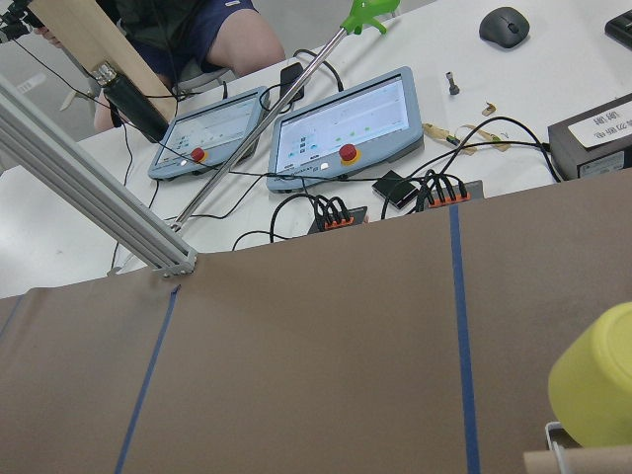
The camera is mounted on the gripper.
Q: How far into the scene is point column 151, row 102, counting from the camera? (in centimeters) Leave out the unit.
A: 121.7
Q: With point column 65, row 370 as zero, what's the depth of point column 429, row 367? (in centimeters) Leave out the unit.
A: -23.5
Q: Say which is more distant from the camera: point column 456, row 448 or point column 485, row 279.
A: point column 485, row 279
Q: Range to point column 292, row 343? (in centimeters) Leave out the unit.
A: 52.1
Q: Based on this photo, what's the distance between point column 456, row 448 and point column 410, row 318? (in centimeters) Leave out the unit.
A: 13.1
